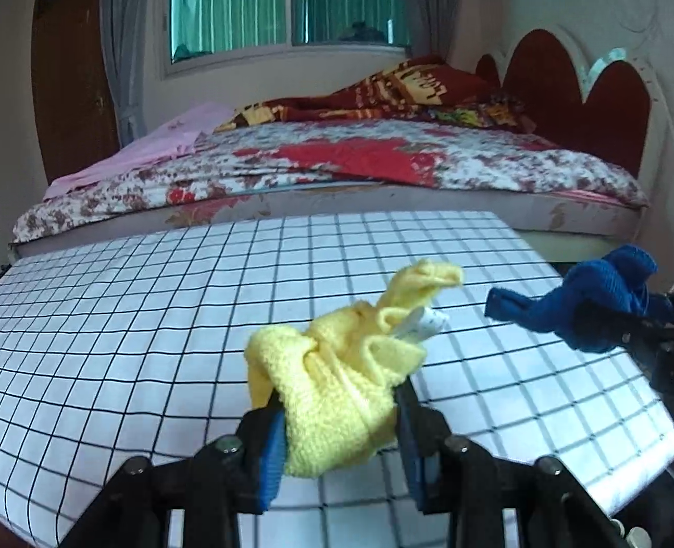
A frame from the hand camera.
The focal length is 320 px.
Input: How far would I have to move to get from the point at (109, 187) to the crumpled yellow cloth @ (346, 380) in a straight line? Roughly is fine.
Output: Just about 74 centimetres.
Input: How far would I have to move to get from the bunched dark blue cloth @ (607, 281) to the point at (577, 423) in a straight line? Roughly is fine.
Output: Just about 15 centimetres.
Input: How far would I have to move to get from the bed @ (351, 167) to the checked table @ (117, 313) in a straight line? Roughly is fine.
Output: Just about 47 centimetres.
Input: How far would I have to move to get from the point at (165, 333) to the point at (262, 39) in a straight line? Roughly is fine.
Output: Just about 202 centimetres.
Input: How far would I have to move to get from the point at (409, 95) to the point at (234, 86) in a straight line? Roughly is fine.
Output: Just about 109 centimetres.
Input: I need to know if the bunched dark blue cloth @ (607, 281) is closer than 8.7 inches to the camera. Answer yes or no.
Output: yes
